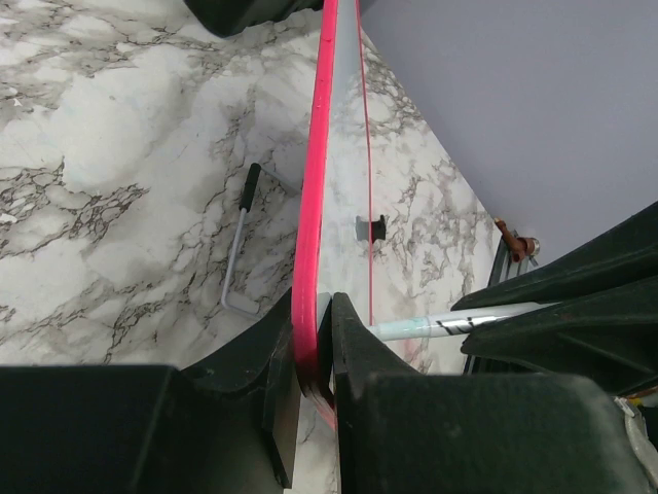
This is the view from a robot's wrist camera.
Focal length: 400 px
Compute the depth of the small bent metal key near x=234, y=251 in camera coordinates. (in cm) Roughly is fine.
34
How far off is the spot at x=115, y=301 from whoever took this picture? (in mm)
263
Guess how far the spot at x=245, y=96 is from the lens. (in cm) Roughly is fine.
43
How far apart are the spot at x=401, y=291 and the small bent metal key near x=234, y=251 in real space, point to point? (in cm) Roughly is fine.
22
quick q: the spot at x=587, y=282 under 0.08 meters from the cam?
No
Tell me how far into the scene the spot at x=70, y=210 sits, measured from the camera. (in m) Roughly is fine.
0.26
